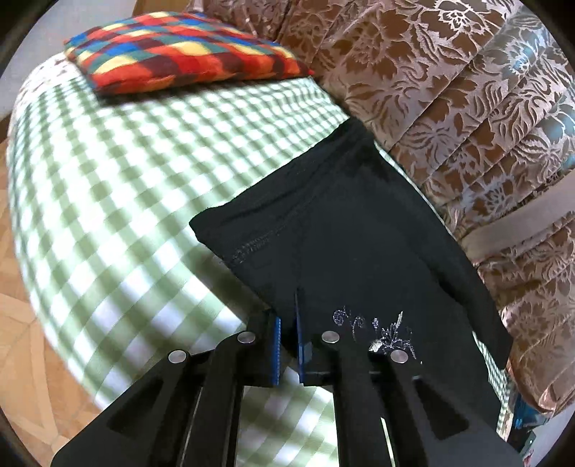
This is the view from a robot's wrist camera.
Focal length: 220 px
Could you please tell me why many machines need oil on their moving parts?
Oil reduces friction, so the parts move smoothly and wear out more slowly.
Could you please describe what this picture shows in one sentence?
A dark gripper reaches over a black garment with small pale designs, lying on a checked sheet with brown patterned fabric to the right and a colourful checked cloth item at the top left.
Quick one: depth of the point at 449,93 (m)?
The point at 449,93 sits about 0.267 metres away.
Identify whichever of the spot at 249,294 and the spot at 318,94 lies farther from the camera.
The spot at 318,94 is farther.
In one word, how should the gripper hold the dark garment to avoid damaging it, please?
Gently
